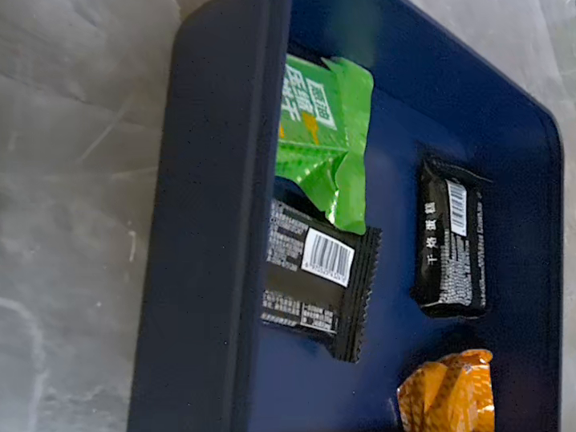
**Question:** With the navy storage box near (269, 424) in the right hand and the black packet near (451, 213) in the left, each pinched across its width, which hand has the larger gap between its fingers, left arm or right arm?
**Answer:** right arm

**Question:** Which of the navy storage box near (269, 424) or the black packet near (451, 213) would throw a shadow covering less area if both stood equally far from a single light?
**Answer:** the black packet

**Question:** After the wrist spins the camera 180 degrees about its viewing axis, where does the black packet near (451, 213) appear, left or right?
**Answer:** left

